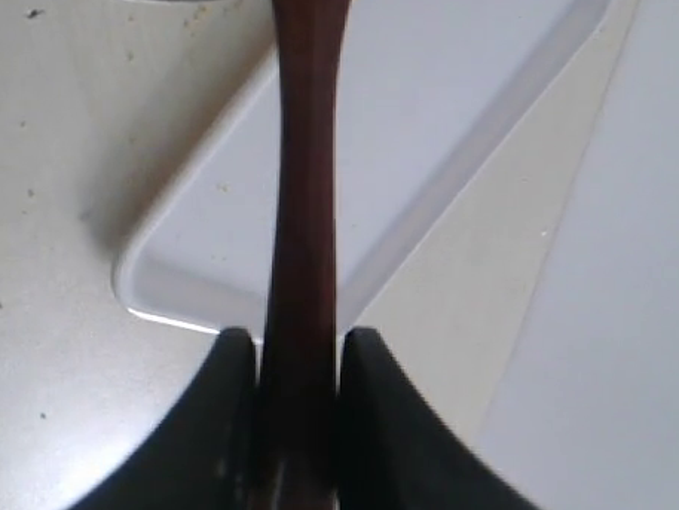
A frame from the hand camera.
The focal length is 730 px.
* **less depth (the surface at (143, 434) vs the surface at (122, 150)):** surface at (122, 150)
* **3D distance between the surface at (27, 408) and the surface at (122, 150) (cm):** 11.4
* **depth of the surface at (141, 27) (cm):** 20.7
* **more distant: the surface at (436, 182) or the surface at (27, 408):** surface at (436, 182)
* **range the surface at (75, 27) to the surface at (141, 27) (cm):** 2.1
